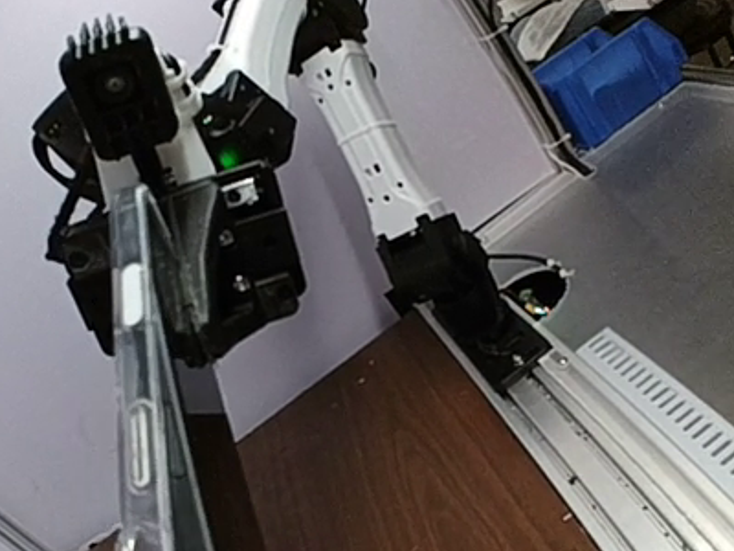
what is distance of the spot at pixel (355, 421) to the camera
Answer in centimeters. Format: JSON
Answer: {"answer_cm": 67}
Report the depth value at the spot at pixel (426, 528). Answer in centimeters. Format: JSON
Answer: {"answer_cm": 48}
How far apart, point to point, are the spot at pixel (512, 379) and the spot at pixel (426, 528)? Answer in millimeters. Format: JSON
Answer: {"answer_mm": 163}
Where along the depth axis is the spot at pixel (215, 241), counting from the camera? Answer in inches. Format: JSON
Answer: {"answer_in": 9}
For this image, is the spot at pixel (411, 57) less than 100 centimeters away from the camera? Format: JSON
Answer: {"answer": true}
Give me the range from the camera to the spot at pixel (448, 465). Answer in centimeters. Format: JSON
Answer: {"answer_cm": 53}
